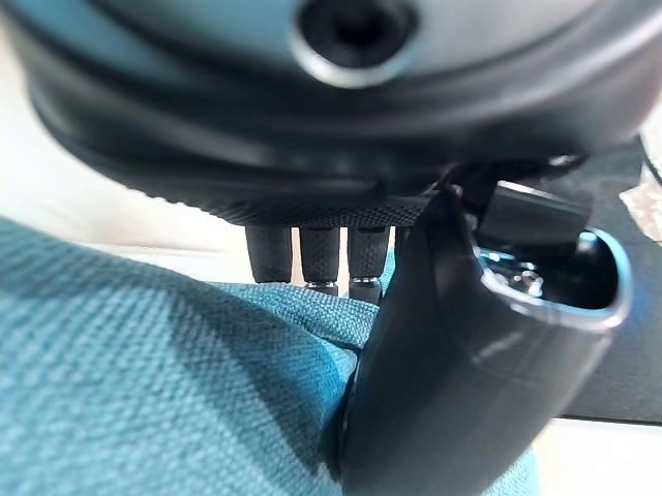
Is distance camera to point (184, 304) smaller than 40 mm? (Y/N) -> N
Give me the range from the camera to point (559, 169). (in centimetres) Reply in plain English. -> Point (559, 169) has a depth from the camera of 6.2 cm.
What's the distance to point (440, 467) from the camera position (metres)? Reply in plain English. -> The distance from the camera to point (440, 467) is 0.073 m.
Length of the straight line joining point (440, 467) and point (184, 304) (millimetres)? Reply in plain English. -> The segment joining point (440, 467) and point (184, 304) has a length of 68 mm.
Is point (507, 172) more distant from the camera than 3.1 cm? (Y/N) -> Y
